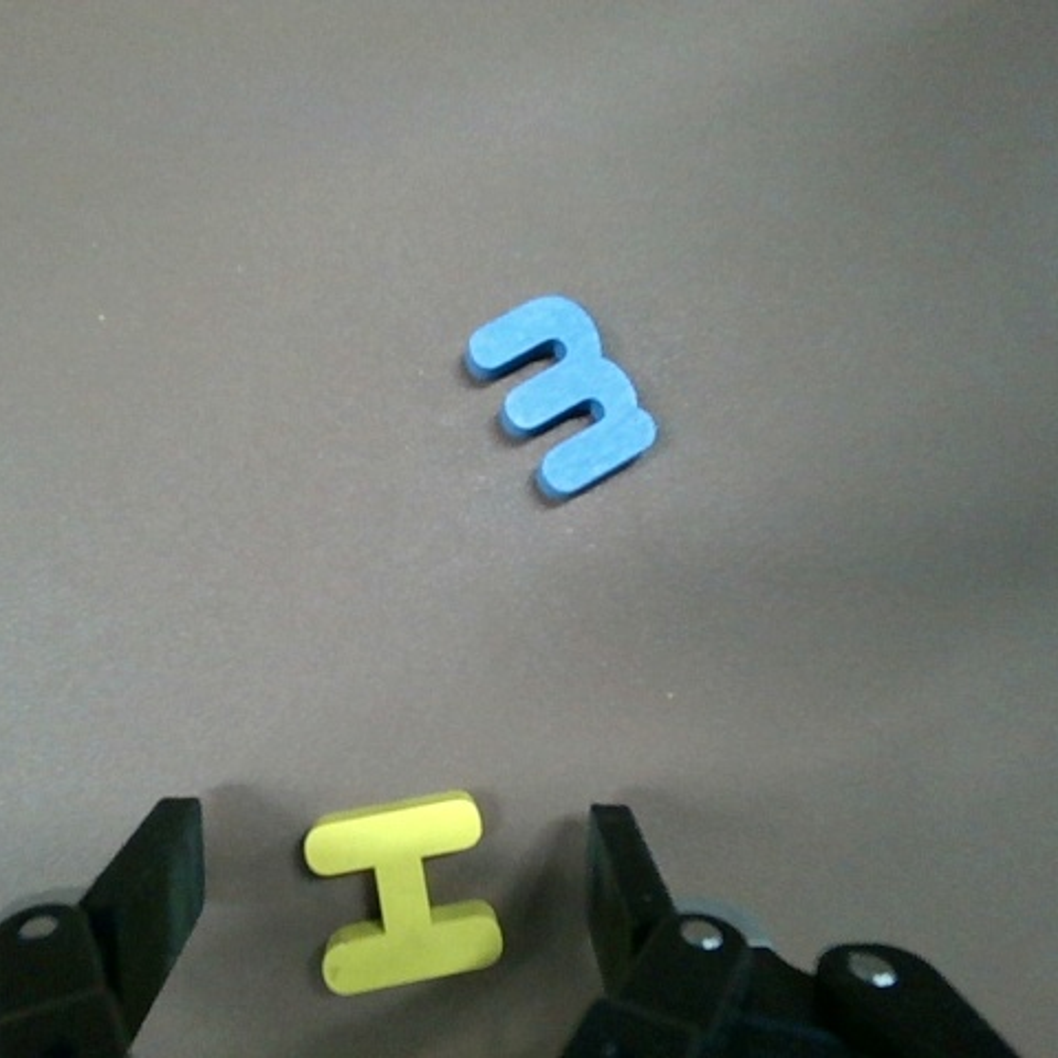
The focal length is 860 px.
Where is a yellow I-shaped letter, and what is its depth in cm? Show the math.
Position in the image: (424, 942)
Edge pixels: (385, 806), (417, 979)
Size in pixels = √((417 - 385)² + (979 - 806)²) = 176 px
True size ≈ 3.0 cm
Depth = focal length × true size / size in pixels = 860 × 3.0 / 176 = 14.7 cm
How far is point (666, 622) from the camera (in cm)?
16.6
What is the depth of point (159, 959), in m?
0.135
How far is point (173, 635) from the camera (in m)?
0.161
